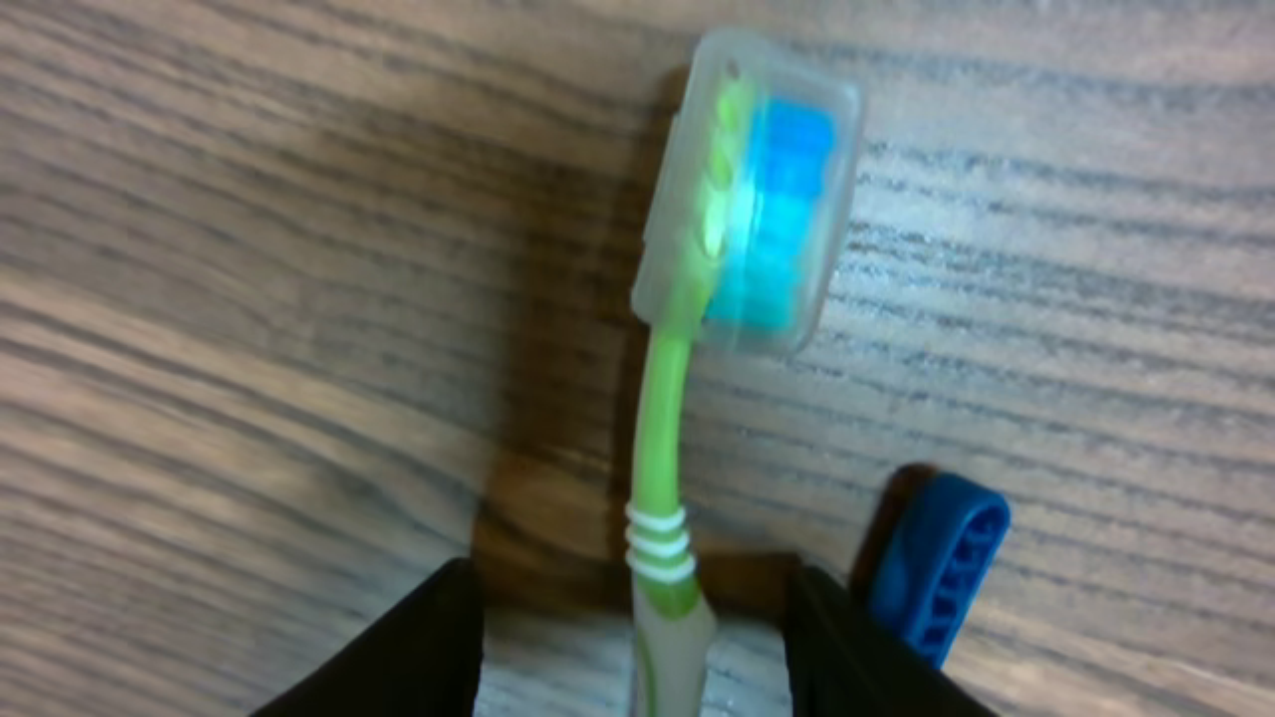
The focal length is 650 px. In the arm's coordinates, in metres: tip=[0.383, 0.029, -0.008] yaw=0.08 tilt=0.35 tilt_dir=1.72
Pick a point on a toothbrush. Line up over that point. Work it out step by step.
Toothbrush: at (750, 208)
Going straight down, the gripper lands at: (632, 589)
Gap right in the picture ≈ 0.014 m
Gap up in the picture ≈ 0.054 m
Picture right, in the arm's axes = (cos(yaw), sin(yaw)) = (cos(0.08), sin(0.08)) = (0.997, 0.080)
Picture up, in the arm's axes = (-sin(yaw), cos(yaw)) = (-0.080, 0.997)
Move = gap right * picture right + gap up * picture up = 0.014 * (0.997, 0.080) + 0.054 * (-0.080, 0.997) = (0.010, 0.055) m
New position = tip + move = (0.383, 0.029) + (0.010, 0.055) = (0.393, 0.084) m
Distance to move = sqrt(0.010^2 + 0.055^2) = 0.056 m
Already lined up (within 0.02 m)? 0.056 >= 0.02, so no
